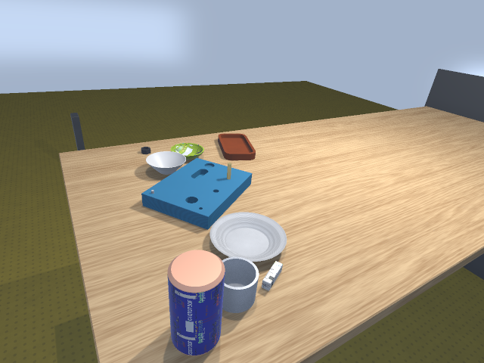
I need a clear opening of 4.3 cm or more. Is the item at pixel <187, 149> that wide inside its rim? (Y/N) Y.
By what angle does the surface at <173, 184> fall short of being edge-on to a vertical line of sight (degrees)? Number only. 90
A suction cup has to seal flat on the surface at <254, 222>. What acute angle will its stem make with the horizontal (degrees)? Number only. 60
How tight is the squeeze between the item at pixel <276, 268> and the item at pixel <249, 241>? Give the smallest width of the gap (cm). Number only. 0.7
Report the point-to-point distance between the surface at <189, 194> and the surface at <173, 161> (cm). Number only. 20.6
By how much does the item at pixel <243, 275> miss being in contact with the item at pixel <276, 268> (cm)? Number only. 1.4
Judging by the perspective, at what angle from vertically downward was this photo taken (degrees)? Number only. 61
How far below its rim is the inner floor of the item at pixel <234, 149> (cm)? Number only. 1.3
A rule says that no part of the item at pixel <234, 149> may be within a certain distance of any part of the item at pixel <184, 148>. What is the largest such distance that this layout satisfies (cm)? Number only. 5.9
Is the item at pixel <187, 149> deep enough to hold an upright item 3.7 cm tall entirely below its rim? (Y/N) N.
